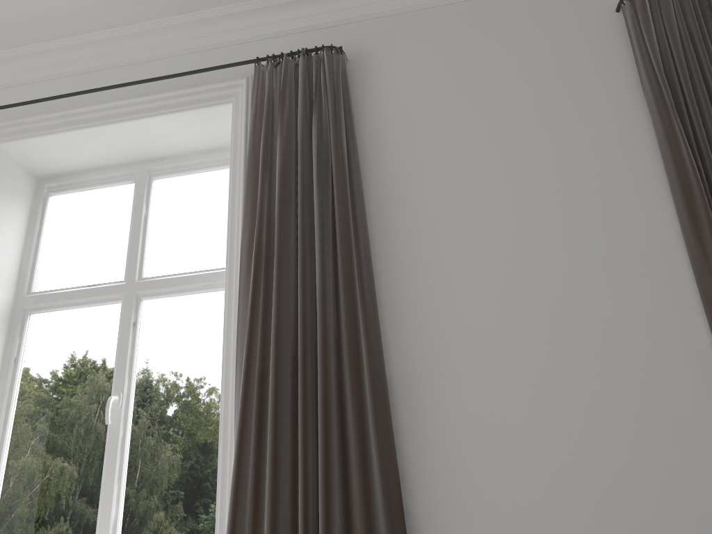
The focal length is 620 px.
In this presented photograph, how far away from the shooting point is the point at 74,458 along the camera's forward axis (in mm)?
2436

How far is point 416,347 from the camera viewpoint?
1976mm

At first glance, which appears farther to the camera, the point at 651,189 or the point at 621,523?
the point at 651,189

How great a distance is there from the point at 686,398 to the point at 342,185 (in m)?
1.24

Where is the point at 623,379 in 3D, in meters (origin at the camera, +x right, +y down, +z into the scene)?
(0.79, 0.33, 1.82)

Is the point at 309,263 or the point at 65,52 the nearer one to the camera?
the point at 309,263

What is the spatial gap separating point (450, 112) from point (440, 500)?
1361mm

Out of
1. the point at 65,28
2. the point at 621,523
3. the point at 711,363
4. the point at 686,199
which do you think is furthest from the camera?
the point at 65,28

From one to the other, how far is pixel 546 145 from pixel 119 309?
1864 mm

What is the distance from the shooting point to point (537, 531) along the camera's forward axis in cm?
170

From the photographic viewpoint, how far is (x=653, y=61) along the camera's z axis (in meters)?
2.12

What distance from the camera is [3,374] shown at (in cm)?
261

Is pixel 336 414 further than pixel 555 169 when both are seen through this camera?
No

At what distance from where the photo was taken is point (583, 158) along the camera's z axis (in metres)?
2.12

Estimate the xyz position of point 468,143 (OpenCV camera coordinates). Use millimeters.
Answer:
(410, -447, 2235)

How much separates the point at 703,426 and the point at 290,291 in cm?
128

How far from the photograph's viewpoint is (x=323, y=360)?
72.6 inches

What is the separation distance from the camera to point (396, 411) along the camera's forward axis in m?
1.91

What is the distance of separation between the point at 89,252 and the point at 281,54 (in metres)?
1.26

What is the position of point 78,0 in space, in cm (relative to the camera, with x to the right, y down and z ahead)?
(-116, -111, 257)

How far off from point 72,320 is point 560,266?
204cm

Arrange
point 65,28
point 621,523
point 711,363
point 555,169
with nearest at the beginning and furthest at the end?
point 621,523 → point 711,363 → point 555,169 → point 65,28

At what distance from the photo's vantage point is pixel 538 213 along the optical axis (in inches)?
81.7
